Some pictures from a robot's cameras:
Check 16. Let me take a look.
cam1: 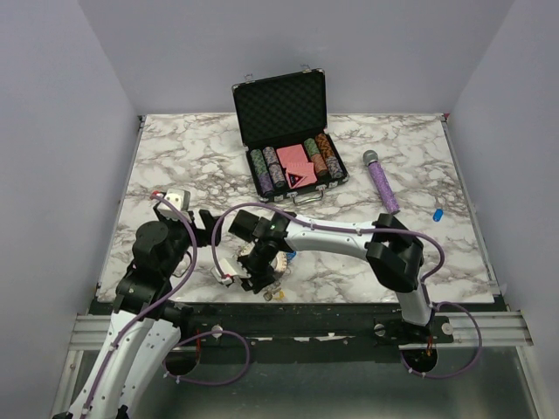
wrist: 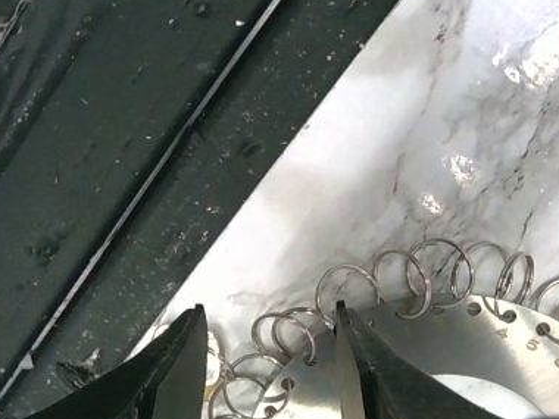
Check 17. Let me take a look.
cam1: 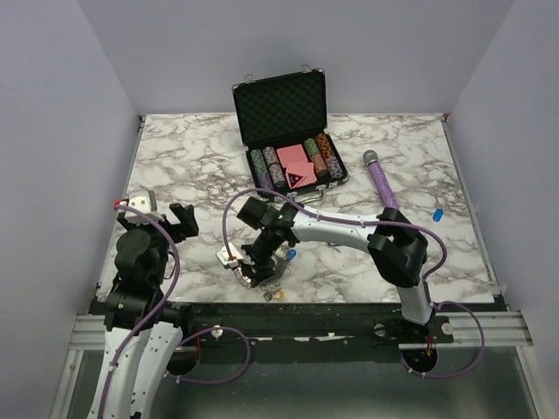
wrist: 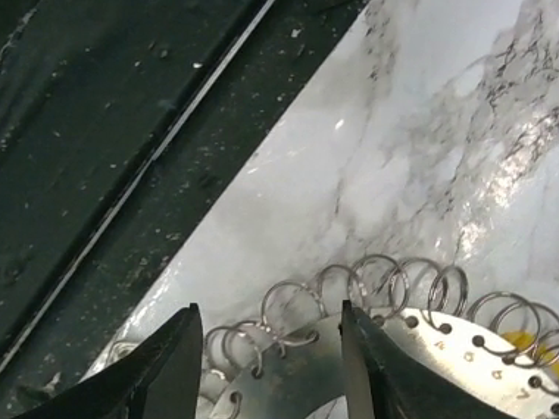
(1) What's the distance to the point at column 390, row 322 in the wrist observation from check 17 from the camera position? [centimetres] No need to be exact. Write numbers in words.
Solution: Twenty centimetres.
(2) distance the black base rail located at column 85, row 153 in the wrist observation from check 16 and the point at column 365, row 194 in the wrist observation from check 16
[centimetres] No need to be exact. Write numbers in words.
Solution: Nine centimetres.
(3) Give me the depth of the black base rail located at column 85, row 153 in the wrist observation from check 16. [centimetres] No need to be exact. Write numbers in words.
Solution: Twenty centimetres.
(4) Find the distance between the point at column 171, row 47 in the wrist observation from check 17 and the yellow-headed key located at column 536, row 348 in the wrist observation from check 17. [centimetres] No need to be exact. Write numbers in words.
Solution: Seventeen centimetres.
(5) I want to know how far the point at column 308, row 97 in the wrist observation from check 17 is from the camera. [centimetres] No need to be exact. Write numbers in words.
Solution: Twenty centimetres.
